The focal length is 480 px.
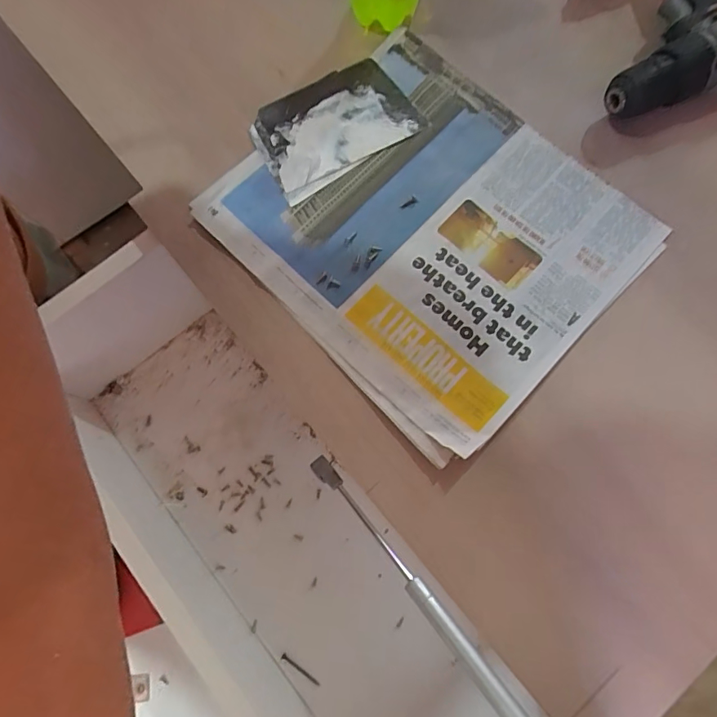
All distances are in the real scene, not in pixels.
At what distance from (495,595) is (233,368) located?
36.9cm

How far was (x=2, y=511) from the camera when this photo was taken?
0.559 feet

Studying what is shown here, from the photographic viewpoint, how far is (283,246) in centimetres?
40.6

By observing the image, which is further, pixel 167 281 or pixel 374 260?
pixel 167 281

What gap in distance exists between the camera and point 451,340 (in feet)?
1.258

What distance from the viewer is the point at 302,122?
431mm

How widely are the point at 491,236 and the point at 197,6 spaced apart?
453 mm

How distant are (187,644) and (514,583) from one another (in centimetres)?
28.7

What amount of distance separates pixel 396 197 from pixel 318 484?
31.6 centimetres

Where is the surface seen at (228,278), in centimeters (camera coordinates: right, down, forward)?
(-11.0, -6.7, 40.5)

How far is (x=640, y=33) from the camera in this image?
46.4 centimetres

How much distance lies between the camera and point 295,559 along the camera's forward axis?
20.57 inches

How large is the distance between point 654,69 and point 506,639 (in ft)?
1.510

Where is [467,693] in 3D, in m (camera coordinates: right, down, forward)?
(0.108, 0.333, 0.477)

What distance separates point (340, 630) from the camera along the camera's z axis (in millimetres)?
505

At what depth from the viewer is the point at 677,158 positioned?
1.401ft

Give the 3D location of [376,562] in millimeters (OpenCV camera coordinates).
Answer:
(19, 220, 517)

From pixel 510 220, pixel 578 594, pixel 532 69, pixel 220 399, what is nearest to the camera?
pixel 578 594

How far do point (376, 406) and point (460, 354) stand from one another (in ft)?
0.259

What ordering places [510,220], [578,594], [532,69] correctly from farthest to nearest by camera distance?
1. [532,69]
2. [510,220]
3. [578,594]

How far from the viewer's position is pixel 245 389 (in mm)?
564

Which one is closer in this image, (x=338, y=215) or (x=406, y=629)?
(x=338, y=215)

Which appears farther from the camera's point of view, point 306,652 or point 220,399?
point 220,399
